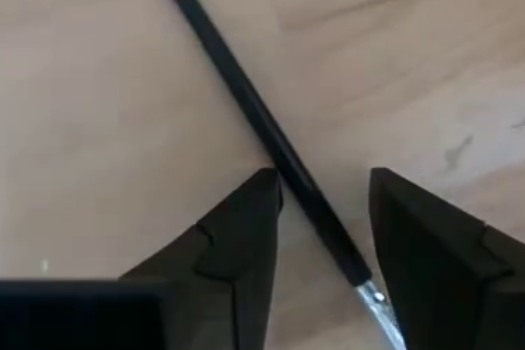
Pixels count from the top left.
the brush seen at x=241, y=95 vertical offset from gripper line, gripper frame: 0.02 m up.
